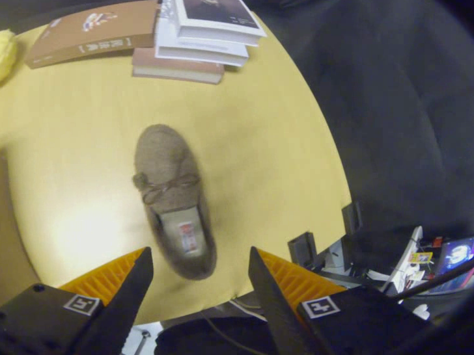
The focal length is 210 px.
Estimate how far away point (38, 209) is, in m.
0.237
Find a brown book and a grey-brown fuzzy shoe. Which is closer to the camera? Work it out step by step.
Brown book: at (152, 67), depth: about 31.5 cm
Grey-brown fuzzy shoe: at (167, 179), depth: about 23.9 cm
Comparison: 23.9 < 31.5
Closer: grey-brown fuzzy shoe
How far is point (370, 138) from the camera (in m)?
0.736
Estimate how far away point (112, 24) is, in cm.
26.5
